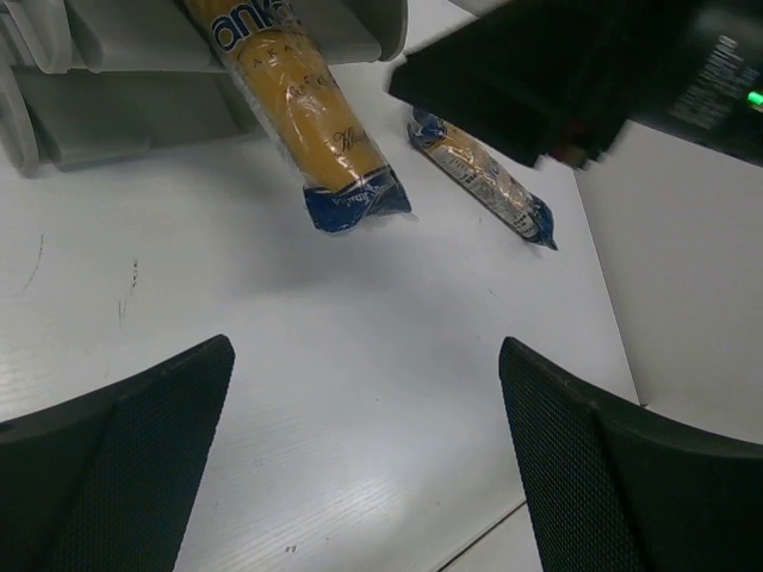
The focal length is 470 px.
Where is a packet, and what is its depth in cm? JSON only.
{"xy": [266, 50], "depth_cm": 24.3}
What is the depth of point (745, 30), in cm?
16.4
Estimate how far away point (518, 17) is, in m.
0.179
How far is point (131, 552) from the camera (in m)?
0.095
